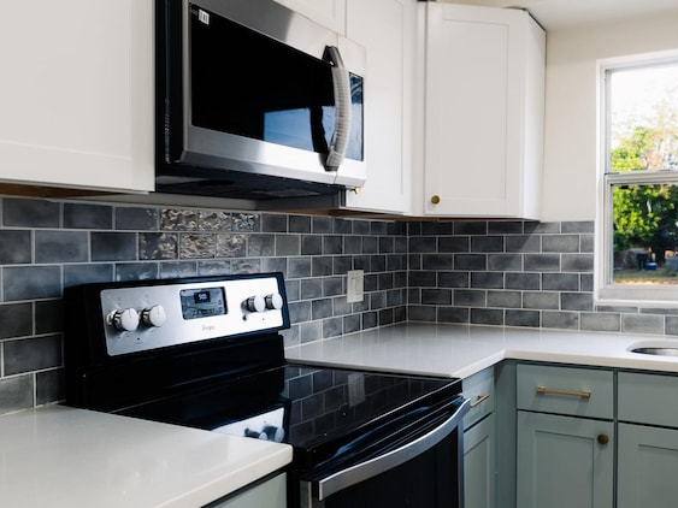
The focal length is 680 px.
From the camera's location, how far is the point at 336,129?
1.70 meters

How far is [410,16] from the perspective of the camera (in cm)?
239

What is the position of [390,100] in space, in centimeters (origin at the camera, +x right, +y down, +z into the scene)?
(17, -50, 222)

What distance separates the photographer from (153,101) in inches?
51.1

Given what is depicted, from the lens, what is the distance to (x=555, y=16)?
2.62m

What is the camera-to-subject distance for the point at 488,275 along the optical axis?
291cm

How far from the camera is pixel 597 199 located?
2.76 meters

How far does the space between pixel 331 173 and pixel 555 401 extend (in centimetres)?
111

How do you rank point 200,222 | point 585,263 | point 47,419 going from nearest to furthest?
point 47,419, point 200,222, point 585,263

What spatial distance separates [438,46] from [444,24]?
0.08 meters

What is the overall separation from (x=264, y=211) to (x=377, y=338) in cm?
71

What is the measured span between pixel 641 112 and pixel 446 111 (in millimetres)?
849

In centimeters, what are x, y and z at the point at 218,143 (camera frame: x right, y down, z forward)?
(-24, -22, 135)

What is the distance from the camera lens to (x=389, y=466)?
4.57ft

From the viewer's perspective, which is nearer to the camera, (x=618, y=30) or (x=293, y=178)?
(x=293, y=178)

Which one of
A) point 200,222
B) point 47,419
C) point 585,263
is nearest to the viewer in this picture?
point 47,419

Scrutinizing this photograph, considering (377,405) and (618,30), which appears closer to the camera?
(377,405)

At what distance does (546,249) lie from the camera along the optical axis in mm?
2801

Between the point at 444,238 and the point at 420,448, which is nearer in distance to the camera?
the point at 420,448

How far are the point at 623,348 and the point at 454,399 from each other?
0.85 metres

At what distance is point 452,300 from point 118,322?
5.85 feet

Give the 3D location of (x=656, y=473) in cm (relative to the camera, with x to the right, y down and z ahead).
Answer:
(97, 67, 210)

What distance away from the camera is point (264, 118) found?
4.91 ft
